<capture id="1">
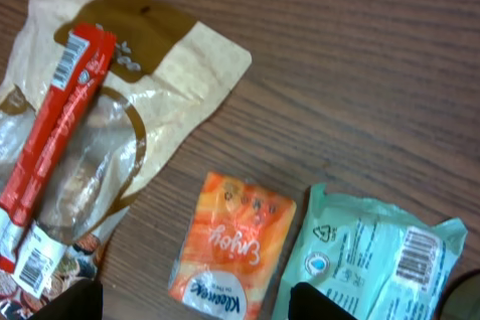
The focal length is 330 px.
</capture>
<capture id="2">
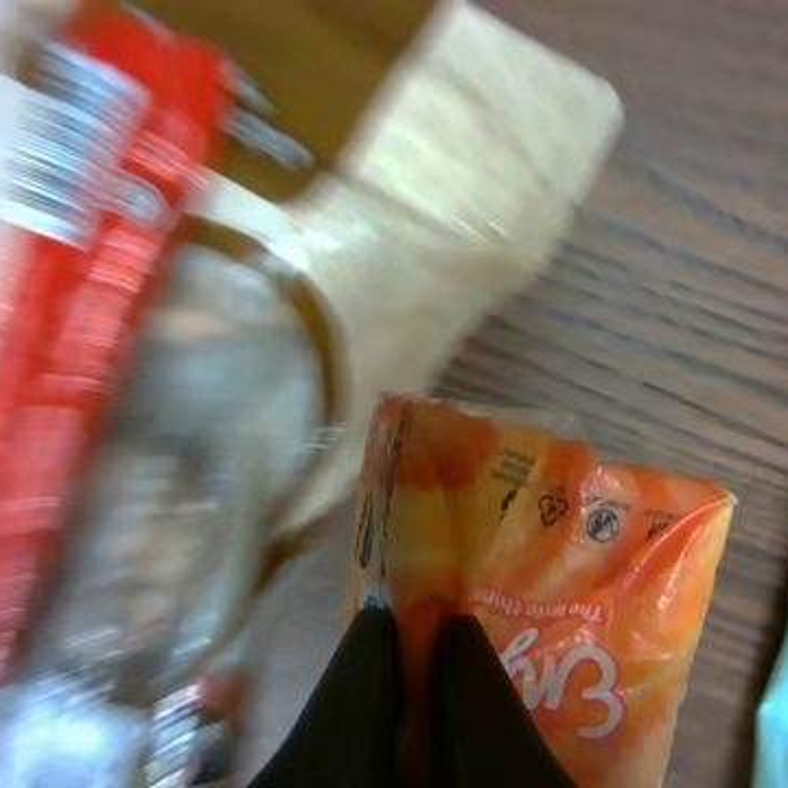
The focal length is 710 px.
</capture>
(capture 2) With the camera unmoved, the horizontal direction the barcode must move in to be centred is right.
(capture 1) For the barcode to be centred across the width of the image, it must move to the right.
